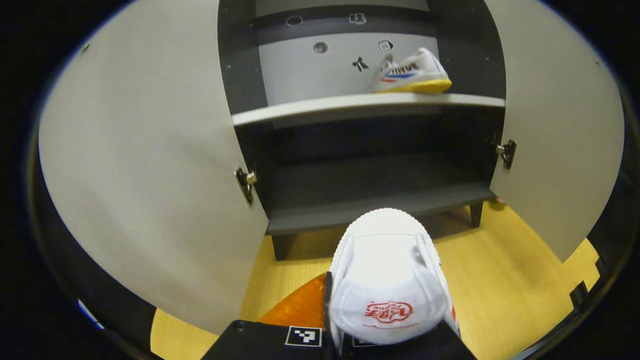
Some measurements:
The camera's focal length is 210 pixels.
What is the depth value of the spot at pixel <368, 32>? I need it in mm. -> 378 millimeters
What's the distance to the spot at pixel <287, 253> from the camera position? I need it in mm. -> 407 millimeters
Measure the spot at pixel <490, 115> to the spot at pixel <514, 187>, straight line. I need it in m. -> 0.161 meters
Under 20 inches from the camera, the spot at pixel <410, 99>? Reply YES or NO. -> YES
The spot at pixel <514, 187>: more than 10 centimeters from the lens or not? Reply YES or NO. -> YES
